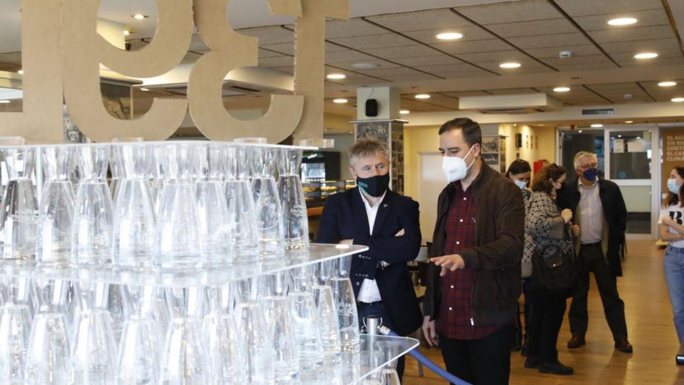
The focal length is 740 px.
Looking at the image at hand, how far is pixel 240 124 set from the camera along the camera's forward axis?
2.17 metres

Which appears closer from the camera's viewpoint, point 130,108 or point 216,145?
point 216,145

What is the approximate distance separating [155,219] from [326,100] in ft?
38.5

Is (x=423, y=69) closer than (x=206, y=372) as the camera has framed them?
No

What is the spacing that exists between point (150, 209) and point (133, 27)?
504 cm

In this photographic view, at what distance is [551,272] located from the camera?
562 cm

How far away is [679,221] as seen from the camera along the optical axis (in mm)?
5641

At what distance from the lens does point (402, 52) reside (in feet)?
25.5

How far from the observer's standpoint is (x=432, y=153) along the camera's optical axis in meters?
17.8

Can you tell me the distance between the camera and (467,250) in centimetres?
313

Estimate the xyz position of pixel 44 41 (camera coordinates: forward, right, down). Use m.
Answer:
(1.96, -0.79, -0.40)

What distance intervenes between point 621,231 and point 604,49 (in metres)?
2.28

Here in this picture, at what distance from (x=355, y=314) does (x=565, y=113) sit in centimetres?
1415

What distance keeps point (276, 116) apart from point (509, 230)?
1476mm

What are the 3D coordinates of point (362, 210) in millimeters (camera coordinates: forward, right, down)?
(3473, 98, 83)

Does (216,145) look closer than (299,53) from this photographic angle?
Yes

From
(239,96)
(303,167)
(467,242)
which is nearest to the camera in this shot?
(467,242)

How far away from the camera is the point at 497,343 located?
333 cm

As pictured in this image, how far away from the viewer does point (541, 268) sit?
5652mm

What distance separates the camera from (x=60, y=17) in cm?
197

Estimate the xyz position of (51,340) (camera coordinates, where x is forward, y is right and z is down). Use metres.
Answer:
(1.69, -0.67, 0.34)

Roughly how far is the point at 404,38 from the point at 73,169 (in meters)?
5.40

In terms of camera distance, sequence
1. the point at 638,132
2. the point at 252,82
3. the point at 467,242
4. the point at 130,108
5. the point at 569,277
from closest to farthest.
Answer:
the point at 467,242 < the point at 569,277 < the point at 130,108 < the point at 252,82 < the point at 638,132
